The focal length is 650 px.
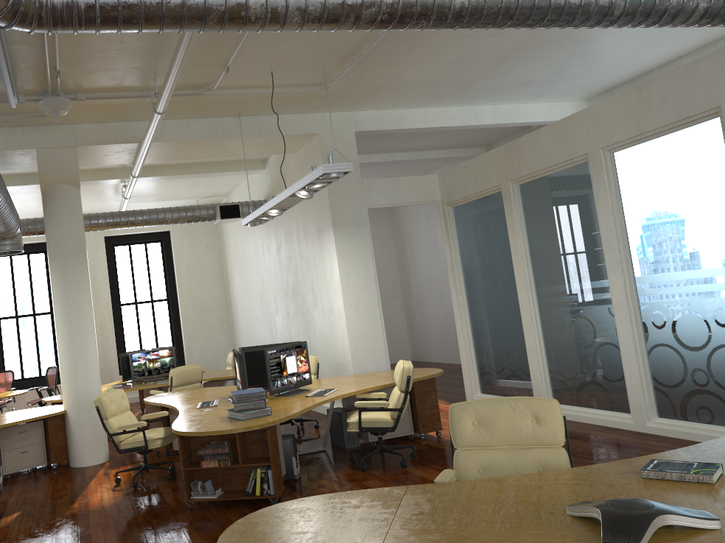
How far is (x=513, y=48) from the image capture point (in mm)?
8275

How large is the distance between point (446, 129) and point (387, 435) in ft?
16.5

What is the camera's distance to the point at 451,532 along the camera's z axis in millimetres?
2655

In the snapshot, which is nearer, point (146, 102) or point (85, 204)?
point (146, 102)

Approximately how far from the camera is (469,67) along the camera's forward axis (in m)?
8.68

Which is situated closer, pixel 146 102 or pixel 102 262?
pixel 146 102

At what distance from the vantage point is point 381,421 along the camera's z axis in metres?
6.62

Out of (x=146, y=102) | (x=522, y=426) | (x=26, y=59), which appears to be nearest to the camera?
(x=522, y=426)

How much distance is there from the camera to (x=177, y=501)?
6.00 meters

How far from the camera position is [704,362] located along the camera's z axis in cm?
674

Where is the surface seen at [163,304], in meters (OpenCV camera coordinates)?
(-7.10, 1.19, 22.75)

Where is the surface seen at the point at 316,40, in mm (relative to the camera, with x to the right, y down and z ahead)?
(-484, -2422, 6862)

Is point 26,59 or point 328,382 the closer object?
point 26,59

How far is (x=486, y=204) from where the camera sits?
9323 mm

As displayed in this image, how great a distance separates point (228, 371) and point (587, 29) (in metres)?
7.32

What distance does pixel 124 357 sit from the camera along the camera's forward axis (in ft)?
35.9

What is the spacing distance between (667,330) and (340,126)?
4.88 metres

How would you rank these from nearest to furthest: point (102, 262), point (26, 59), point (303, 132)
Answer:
1. point (26, 59)
2. point (303, 132)
3. point (102, 262)

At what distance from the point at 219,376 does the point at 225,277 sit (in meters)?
5.28

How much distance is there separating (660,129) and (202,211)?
23.7 ft

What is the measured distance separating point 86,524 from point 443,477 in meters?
3.59

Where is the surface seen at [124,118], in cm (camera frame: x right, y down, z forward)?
(-309, -201, 813)

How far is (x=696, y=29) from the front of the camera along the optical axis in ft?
29.0
